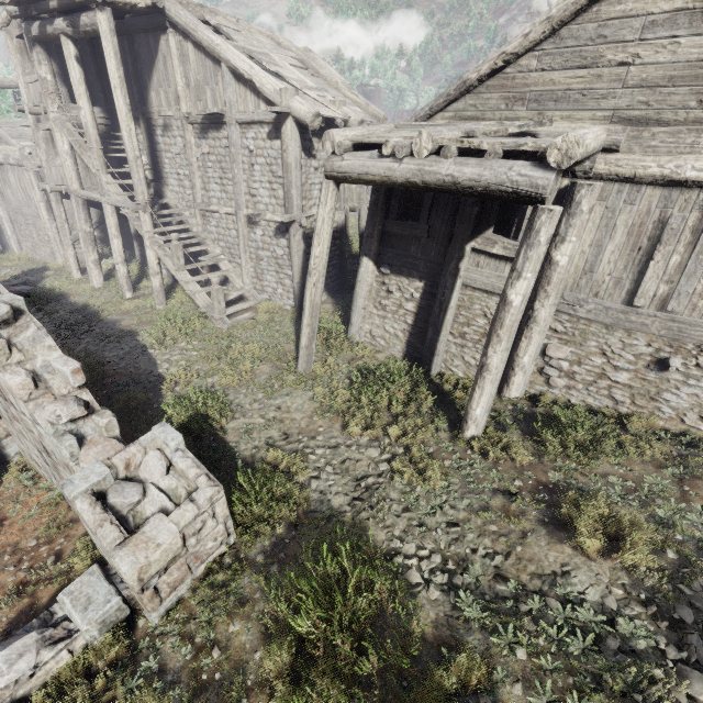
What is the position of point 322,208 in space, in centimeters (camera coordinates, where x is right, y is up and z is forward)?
(-65, 320, 784)

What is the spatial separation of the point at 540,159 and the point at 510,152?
0.76 meters

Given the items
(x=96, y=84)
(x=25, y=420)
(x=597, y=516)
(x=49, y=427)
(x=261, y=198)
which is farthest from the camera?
(x=96, y=84)

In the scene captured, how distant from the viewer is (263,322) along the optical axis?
1258 cm

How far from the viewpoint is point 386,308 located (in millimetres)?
10141

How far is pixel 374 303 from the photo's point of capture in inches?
408

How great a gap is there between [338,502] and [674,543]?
181 inches

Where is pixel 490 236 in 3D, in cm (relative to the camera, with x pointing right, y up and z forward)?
(306, 252, 773)

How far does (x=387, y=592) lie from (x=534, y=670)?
164cm

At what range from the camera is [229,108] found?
37.1 feet

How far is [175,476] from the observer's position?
198 inches

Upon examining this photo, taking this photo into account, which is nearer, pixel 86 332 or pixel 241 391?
pixel 241 391

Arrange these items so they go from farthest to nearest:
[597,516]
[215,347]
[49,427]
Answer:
[215,347] > [49,427] > [597,516]

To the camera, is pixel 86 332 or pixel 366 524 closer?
pixel 366 524

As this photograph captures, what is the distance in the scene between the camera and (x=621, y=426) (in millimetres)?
6914

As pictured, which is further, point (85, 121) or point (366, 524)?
point (85, 121)

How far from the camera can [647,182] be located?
6027 millimetres

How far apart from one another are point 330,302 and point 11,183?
63.1 feet

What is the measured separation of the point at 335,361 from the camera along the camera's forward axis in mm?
10188

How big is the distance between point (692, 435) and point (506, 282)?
4.58 metres

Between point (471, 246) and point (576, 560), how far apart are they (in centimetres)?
617

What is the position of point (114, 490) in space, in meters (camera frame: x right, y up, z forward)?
(-3.04, -1.79, 4.52)

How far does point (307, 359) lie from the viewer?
9.47 m
